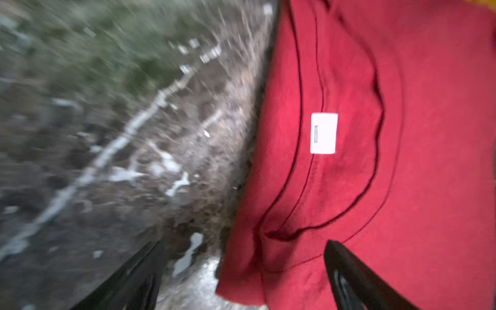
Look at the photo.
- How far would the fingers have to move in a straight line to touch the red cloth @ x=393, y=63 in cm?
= 15.6
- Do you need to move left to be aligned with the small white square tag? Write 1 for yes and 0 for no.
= 0
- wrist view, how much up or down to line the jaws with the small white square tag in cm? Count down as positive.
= -5.2
